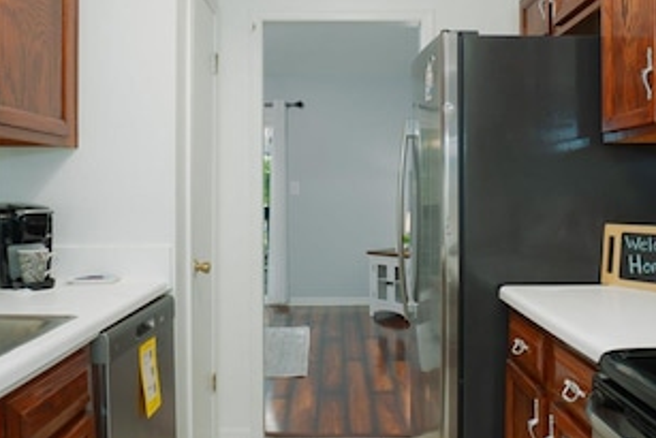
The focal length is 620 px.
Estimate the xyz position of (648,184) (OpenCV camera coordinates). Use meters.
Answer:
(1.09, -0.12, 2.06)

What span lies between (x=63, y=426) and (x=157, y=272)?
79 cm

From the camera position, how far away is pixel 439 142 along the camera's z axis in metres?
2.04

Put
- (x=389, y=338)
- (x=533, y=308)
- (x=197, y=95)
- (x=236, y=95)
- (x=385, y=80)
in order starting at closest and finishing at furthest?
(x=533, y=308)
(x=197, y=95)
(x=236, y=95)
(x=389, y=338)
(x=385, y=80)

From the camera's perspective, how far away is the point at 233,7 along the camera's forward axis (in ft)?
9.59

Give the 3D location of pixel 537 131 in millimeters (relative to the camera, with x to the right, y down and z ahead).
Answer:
(700, -296, 2015)

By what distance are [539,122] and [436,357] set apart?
868mm

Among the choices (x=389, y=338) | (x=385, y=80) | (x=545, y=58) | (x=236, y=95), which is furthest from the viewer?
(x=385, y=80)

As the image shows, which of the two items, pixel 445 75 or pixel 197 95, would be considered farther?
pixel 197 95

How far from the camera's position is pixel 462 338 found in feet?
6.71

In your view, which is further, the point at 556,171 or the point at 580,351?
the point at 556,171

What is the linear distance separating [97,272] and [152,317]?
1.24ft

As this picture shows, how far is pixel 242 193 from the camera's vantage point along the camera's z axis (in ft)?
9.70

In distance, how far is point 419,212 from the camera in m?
2.34

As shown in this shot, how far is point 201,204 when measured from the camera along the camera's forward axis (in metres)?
2.58

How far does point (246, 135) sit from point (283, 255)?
126 inches

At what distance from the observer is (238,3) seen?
2.92 metres

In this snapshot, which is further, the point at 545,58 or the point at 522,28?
the point at 522,28

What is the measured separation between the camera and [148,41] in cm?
217

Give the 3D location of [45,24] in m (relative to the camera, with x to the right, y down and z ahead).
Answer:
(-0.90, -0.63, 1.98)

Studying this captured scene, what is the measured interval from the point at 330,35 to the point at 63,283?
2.92 metres

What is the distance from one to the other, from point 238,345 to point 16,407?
5.81ft

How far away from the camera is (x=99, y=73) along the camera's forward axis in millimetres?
2186
